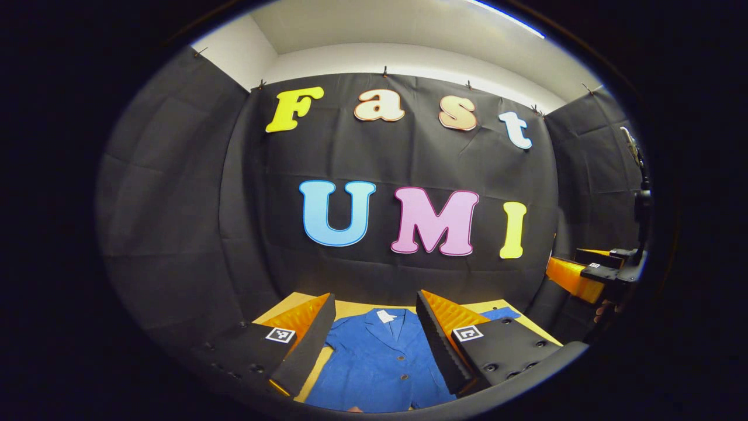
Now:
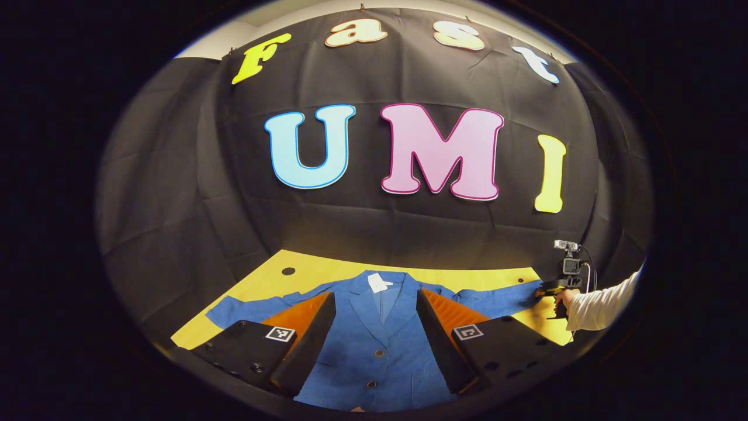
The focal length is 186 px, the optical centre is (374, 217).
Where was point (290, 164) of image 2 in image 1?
[319, 225]
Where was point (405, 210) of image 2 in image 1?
[406, 264]
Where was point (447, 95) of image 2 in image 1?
[442, 179]
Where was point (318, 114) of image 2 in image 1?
[347, 187]
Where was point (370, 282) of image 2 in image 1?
[379, 315]
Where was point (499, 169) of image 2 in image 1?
[474, 233]
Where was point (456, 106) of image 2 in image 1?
[447, 189]
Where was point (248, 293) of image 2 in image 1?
hidden
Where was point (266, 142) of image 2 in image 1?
[300, 202]
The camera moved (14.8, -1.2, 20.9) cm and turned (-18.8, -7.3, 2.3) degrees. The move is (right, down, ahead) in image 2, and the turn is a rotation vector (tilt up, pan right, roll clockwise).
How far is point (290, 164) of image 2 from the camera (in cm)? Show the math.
Same point in image 1: (319, 225)
Lens distortion: too large to triangulate
Depth by eye ~ 57.9 cm
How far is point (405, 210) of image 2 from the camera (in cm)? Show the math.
Same point in image 1: (406, 264)
Lens distortion: too large to triangulate
Depth by eye ~ 58.4 cm
